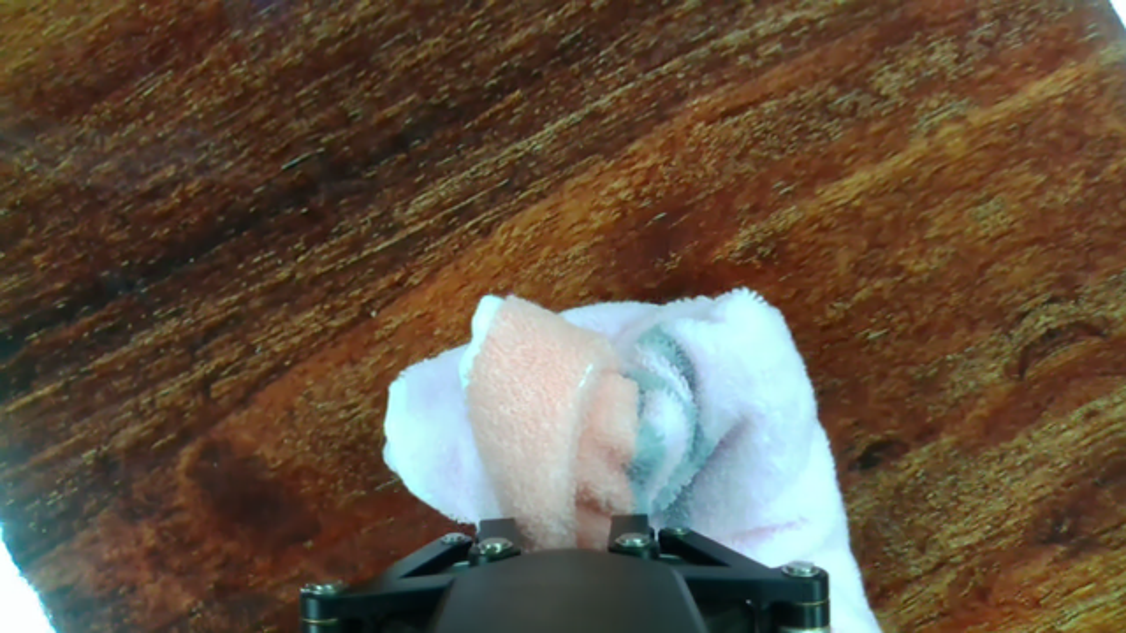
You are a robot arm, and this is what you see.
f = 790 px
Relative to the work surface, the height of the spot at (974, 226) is 0.0 in.
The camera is 11.5 in above the work surface.
